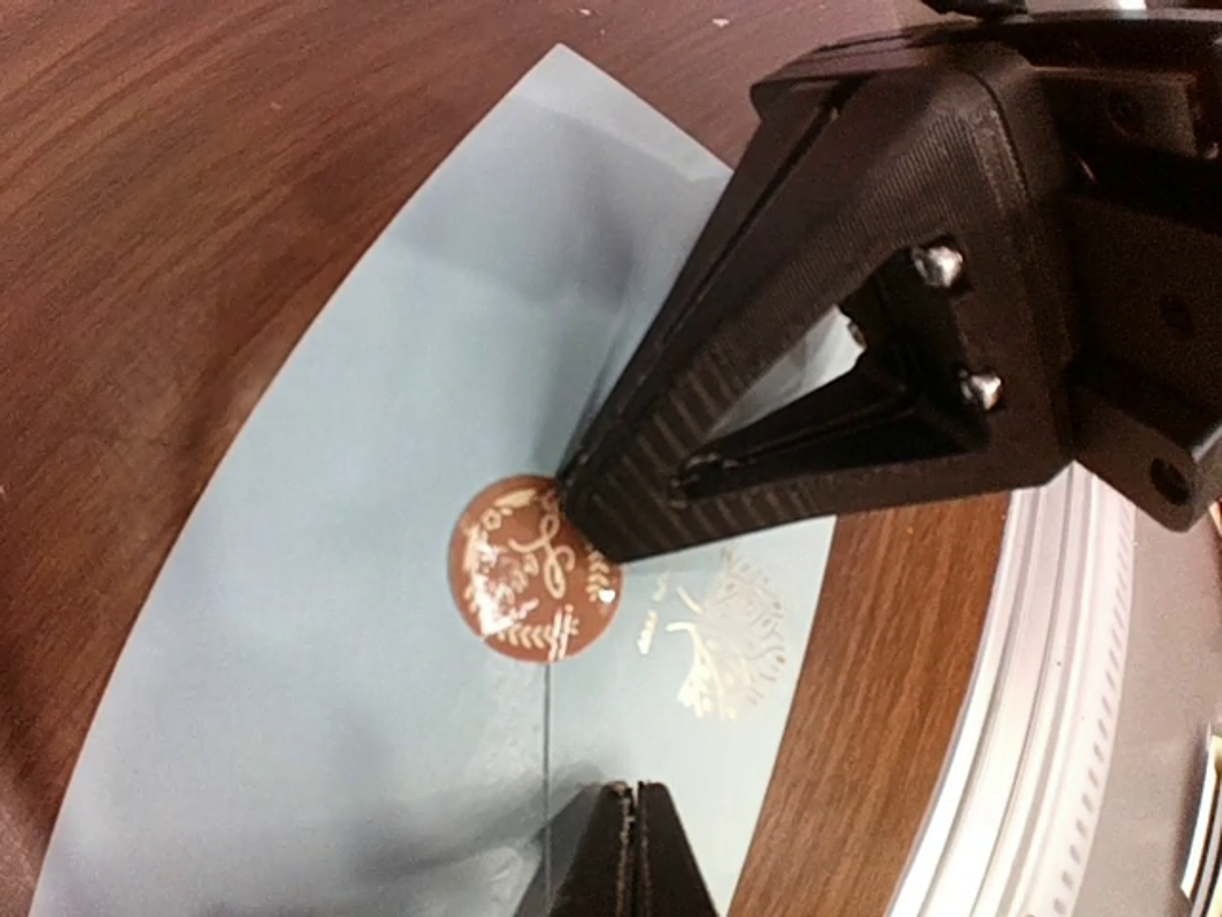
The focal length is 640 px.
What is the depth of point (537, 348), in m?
0.11
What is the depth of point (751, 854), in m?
0.11
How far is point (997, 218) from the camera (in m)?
0.06
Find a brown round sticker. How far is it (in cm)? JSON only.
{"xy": [531, 587], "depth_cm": 9.9}
